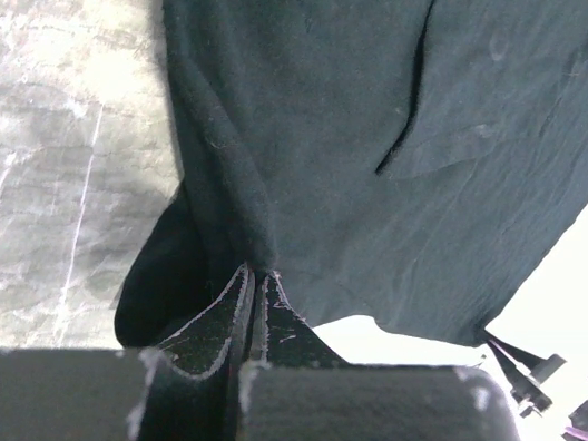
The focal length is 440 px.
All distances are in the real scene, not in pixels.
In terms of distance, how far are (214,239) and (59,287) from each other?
56mm

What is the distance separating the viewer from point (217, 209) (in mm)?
158

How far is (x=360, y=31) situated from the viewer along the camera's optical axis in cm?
16.5

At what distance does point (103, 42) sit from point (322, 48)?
0.077 meters

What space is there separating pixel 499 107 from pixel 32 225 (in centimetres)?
25.2

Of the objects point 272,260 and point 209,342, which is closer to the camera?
point 209,342

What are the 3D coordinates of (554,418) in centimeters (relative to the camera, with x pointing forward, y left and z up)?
(48.0, -28.4, -21.6)

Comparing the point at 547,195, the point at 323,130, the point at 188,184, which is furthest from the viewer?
the point at 547,195

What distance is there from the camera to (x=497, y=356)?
57.8cm

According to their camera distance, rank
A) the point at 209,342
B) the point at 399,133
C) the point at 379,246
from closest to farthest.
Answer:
1. the point at 209,342
2. the point at 399,133
3. the point at 379,246

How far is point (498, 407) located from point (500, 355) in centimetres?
62.0

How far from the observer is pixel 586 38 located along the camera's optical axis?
29.8cm

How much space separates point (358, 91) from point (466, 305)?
37.1 cm

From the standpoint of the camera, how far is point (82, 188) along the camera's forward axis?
0.131m

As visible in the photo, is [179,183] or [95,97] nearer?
[95,97]

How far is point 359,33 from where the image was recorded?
0.166 m

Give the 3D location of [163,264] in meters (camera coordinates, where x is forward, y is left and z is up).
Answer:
(0.166, 0.051, -0.017)

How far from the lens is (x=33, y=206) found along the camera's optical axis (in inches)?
4.87

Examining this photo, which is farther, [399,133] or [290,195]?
[399,133]

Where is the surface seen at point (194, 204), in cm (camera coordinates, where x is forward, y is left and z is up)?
(15.8, 3.6, 0.6)

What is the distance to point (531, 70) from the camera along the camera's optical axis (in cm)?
26.9

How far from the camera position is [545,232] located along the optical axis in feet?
1.829

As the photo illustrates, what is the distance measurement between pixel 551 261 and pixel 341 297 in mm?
658
